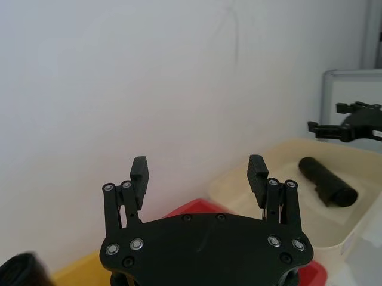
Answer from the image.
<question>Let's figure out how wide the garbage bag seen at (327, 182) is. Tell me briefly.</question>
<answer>Width-wise, the garbage bag seen at (327, 182) comes in at 0.062 m.</answer>
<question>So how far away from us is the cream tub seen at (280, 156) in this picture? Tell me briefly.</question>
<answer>Measured from the camera, the cream tub seen at (280, 156) is 0.704 m away.</answer>
